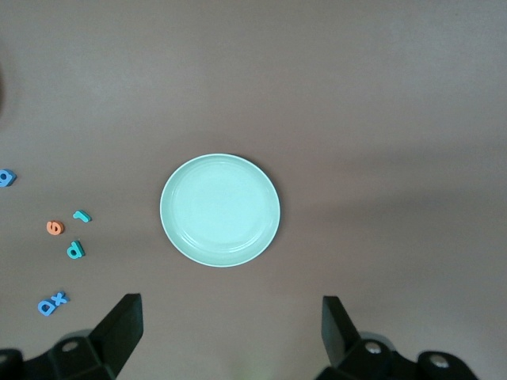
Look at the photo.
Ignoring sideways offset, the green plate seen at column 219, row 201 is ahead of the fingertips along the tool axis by 36.5 cm.
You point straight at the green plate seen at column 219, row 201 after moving 4.8 cm to the left and 0.0 cm up.
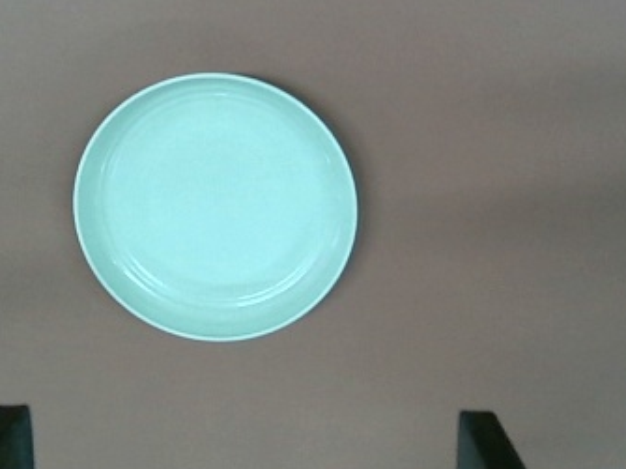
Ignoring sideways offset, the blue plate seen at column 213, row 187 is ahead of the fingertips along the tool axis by 36.5 cm.
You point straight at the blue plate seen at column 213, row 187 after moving 4.8 cm to the left and 0.0 cm up.
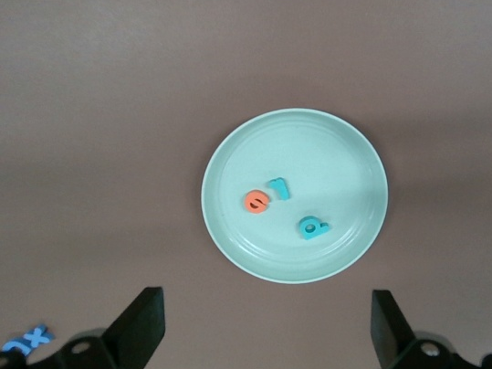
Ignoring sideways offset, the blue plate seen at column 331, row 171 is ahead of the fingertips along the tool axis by 23.3 cm.
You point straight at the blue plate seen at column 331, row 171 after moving 5.4 cm to the right and 3.0 cm up.
